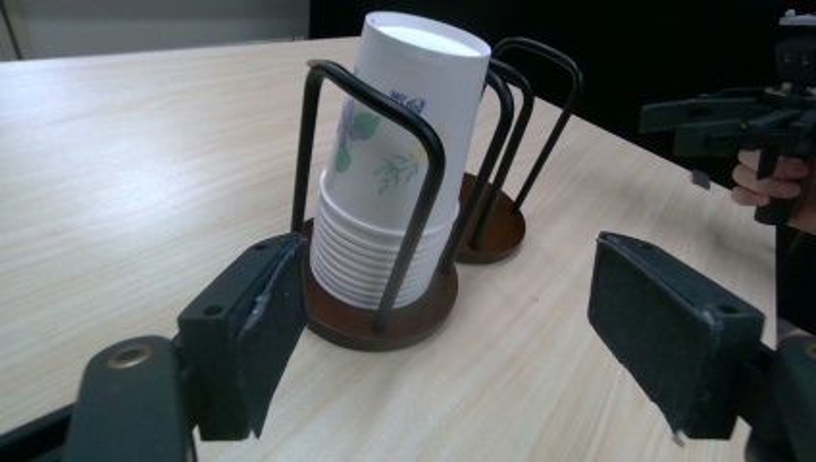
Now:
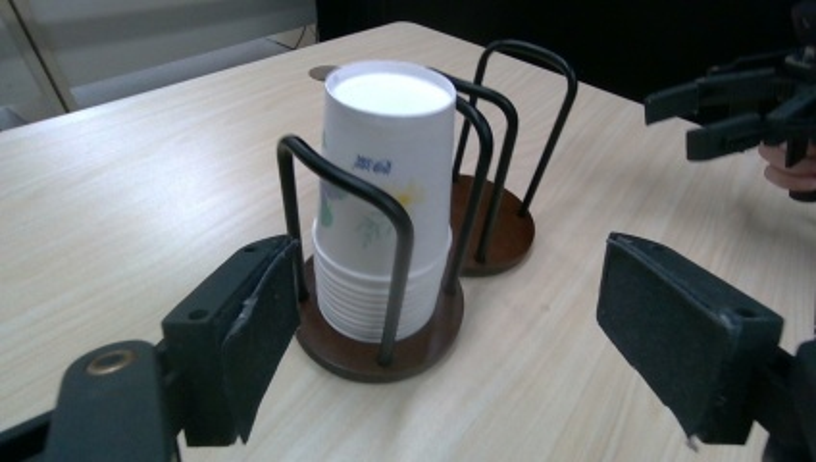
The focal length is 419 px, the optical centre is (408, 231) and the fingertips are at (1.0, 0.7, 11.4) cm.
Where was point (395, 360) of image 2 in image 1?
[389, 328]
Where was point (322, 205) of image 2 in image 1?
[339, 149]
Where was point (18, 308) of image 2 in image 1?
out of view
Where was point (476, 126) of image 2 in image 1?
[499, 93]
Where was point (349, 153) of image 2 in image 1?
[383, 87]
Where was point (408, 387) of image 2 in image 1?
[399, 358]
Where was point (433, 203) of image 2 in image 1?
[457, 154]
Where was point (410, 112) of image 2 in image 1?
[451, 52]
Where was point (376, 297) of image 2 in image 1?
[383, 254]
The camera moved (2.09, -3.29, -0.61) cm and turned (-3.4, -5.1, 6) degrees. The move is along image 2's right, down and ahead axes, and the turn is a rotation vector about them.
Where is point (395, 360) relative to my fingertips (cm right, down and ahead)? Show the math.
Same point in image 1: (389, 328)
Lens distortion: small
Corrected for the turn = (389, 328) rotated by (3.4, 5.1, -6) degrees = (435, 302)
Parallax in y = 302 - 360 = -58 px
Pixels from centre = 302 - 231 = 71 px
Depth = (focal length × move down - pixels from centre × move ahead) / parallax = (419 × (-3.29) - 71 × (-0.61)) / (-58) = (-1378.51 - (-43.31)) / (-58) = -1335.2 / (-58) = 23.0 cm
Right of the camera = (x - centre x) × depth / focal length = (395 - 408) × 23.0 / 419 = -0.7 cm
Down from the camera = (y - centre y) × depth / focal length = (360 - 231) × 23.0 / 419 = 7.1 cm
Offset = (right, down, depth) - fingertips = (-0.7, 7.1, 23.0) - (1.0, 0.7, 11.4) = (-1.7, 6.4, 11.6) cm
Between the fingers? no
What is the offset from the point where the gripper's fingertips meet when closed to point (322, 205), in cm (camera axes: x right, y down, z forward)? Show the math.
Same point in image 1: (339, 149)
Lens distortion: small
Corrected for the turn = (339, 149) rotated by (3.4, 5.1, -6) degrees = (367, 130)
Parallax in y = 130 - 205 = -75 px
Pixels from centre = 130 - 231 = -101 px
Depth = (focal length × move down - pixels from centre × move ahead) / parallax = (419 × (-3.29) - (-101) × (-0.61)) / (-75) = (-1378.51 - 61.61) / (-75) = -1440.12 / (-75) = 19.2 cm
Right of the camera = (x - centre x) × depth / focal length = (322 - 408) × 19.2 / 419 = -3.9 cm
Down from the camera = (y - centre y) × depth / focal length = (205 - 231) × 19.2 / 419 = -1.2 cm
Offset = (right, down, depth) - fingertips = (-3.9, -1.2, 19.2) - (1.0, 0.7, 11.4) = (-4.9, -1.9, 7.8) cm
Between the fingers? no
